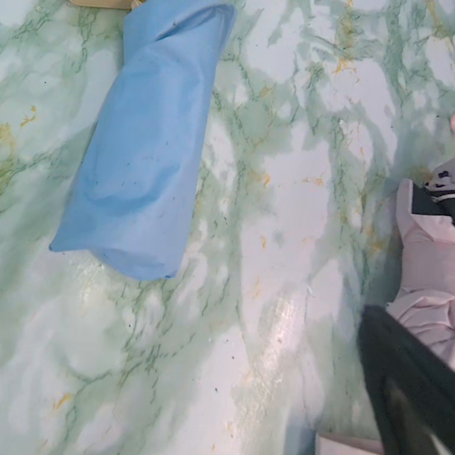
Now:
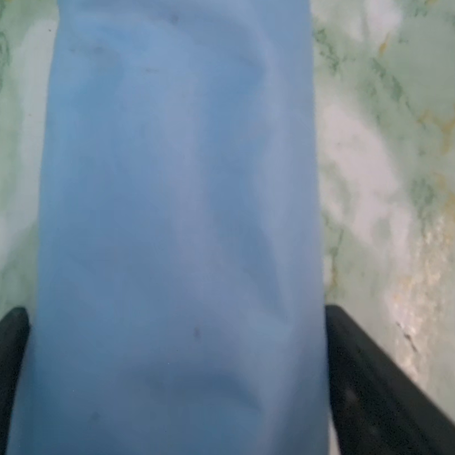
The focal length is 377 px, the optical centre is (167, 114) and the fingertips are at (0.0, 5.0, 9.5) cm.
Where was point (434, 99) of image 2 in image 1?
[252, 133]
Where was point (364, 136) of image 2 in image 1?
[225, 138]
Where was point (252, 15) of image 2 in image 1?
[196, 72]
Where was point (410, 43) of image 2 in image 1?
[248, 109]
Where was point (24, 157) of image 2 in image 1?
[83, 102]
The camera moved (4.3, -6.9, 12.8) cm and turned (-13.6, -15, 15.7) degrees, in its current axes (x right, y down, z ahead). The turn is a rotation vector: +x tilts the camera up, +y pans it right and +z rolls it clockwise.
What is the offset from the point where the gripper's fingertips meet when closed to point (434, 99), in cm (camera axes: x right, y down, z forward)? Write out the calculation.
Match in image 1: (252, 133)
Lens distortion: small
Corrected for the turn = (252, 133) rotated by (13.6, 15, -15.7) degrees = (357, -1)
Shift in y = -1 - 99 = -100 px
Pixels from centre = -1 - 114 = -115 px
Depth = (focal length * move down - pixels from centre * move ahead) / shift = (377 * (-6.9) - (-115) * 12.8) / (-100) = (-2601.3 - (-1472)) / (-100) = -1129.3 / (-100) = 11.3 cm
Right of the camera = (x - centre x) * depth / focal length = (434 - 167) * 11.3 / 377 = 8.0 cm
Down from the camera = (y - centre y) * depth / focal length = (99 - 114) * 11.3 / 377 = -0.4 cm
Offset = (right, down, depth) - fingertips = (8.0, -0.4, 11.3) - (0.0, 5.0, 9.5) = (8.0, -5.4, 1.8) cm
Between the fingers? no
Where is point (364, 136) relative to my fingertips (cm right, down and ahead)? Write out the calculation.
Match in image 1: (225, 138)
Lens distortion: small
Corrected for the turn = (225, 138) rotated by (13.6, 15, -15.7) degrees = (326, 14)
Shift in y = 14 - 136 = -122 px
Pixels from centre = 14 - 114 = -100 px
Depth = (focal length * move down - pixels from centre * move ahead) / shift = (377 * (-6.9) - (-100) * 12.8) / (-122) = (-2601.3 - (-1280)) / (-122) = -1321.3 / (-122) = 10.8 cm
Right of the camera = (x - centre x) * depth / focal length = (364 - 167) * 10.8 / 377 = 5.6 cm
Down from the camera = (y - centre y) * depth / focal length = (136 - 114) * 10.8 / 377 = 0.6 cm
Offset = (right, down, depth) - fingertips = (5.6, 0.6, 10.8) - (0.0, 5.0, 9.5) = (5.6, -4.4, 1.3) cm
Between the fingers? no
